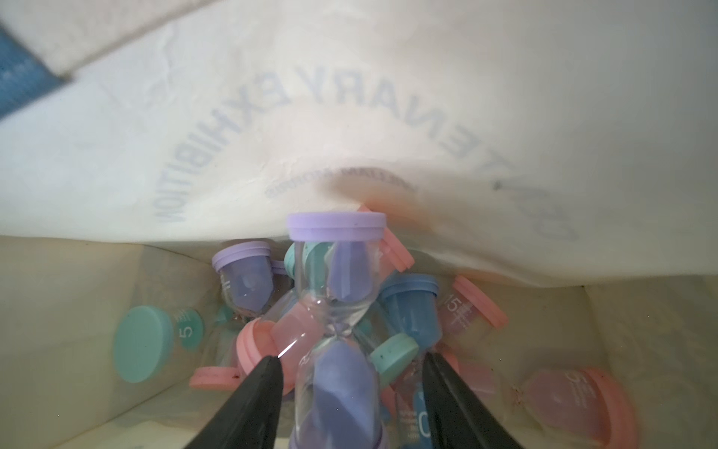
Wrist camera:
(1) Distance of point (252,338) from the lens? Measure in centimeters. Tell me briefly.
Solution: Roughly 13.6cm from the viewpoint.
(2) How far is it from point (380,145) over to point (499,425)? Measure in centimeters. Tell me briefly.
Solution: Estimated: 7.4cm.
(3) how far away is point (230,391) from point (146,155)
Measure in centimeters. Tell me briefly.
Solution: Close to 19.8cm.
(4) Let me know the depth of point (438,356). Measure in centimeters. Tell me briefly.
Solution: Roughly 8.7cm.
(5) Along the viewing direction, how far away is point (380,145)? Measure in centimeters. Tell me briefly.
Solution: 7.4cm.
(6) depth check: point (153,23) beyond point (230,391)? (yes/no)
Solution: No
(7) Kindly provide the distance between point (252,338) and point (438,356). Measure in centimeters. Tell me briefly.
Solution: The distance is about 9.8cm.
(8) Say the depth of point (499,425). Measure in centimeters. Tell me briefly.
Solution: About 6.2cm.
